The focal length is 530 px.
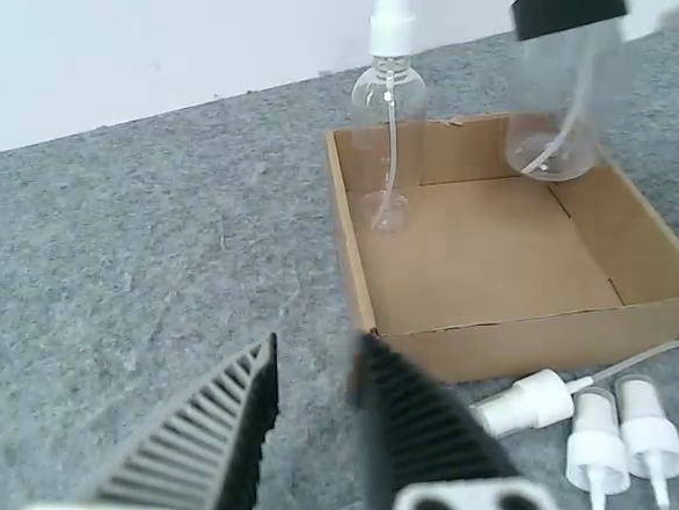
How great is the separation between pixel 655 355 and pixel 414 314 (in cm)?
12.9

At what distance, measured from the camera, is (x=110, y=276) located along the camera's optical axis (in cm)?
34.6

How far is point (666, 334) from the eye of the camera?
273 millimetres

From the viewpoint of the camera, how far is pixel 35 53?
43.5 cm

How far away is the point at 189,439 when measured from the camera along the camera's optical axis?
0.090m

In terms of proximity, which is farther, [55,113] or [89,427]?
[55,113]

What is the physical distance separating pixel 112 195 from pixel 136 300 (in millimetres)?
112

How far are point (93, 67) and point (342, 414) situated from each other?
1.243 ft

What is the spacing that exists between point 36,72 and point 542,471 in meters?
0.477

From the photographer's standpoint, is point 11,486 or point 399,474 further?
point 11,486

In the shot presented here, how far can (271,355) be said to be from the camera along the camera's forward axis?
121 millimetres

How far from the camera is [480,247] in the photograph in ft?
1.199

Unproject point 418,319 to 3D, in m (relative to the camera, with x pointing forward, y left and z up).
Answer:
(0.324, -0.049, -0.039)

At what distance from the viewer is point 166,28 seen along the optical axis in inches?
18.18

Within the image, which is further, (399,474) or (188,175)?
(188,175)

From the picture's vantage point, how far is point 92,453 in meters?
0.263

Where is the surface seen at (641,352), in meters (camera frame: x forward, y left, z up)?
(0.282, -0.158, -0.051)
